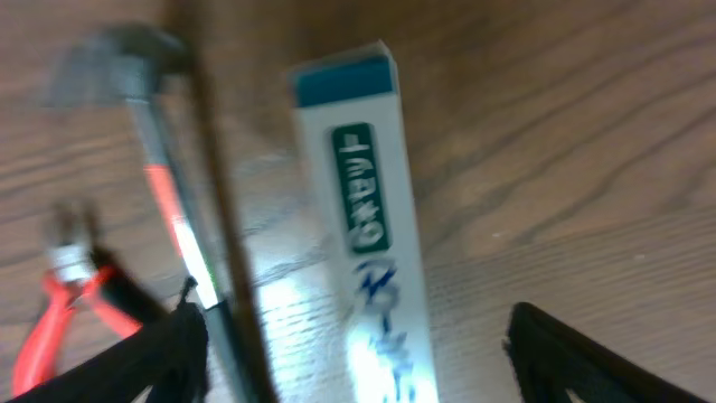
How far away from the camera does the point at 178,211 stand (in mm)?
127

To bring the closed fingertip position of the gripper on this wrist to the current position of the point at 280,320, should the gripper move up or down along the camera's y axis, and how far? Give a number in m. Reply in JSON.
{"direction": "down", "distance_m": 0.021}

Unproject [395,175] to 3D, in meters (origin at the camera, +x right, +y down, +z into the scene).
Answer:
(0.008, -0.005, 0.075)

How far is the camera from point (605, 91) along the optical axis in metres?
0.14

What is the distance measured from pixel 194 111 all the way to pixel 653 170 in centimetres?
19.4

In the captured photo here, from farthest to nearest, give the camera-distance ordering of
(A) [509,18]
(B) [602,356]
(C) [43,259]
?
(C) [43,259] > (A) [509,18] > (B) [602,356]

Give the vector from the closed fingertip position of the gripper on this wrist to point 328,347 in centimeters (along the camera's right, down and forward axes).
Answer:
(-1.2, 3.6, 7.8)

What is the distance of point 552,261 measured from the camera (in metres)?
0.16

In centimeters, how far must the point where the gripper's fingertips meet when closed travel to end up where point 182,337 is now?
4.1

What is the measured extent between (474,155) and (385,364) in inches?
3.74

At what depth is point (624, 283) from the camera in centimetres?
16.8

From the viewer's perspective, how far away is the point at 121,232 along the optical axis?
0.513ft

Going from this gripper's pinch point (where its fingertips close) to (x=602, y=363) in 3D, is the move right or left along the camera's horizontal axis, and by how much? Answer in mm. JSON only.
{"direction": "right", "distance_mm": 46}

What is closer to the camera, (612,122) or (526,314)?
(526,314)

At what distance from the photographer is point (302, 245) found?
16.0 centimetres

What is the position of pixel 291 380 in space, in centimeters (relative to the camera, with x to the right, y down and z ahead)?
(-3.1, 8.9, 17.8)

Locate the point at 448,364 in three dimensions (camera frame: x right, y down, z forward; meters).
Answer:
(0.046, 0.081, 0.177)

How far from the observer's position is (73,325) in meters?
0.17

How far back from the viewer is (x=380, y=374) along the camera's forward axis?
0.09m

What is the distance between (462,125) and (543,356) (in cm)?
9.6

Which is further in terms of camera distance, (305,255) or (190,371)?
(305,255)

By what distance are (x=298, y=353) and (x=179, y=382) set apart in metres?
0.10

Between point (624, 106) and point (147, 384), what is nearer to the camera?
point (147, 384)

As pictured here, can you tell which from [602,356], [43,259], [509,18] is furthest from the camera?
[43,259]

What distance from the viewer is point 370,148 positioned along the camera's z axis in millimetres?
73

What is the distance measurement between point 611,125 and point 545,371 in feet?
0.39
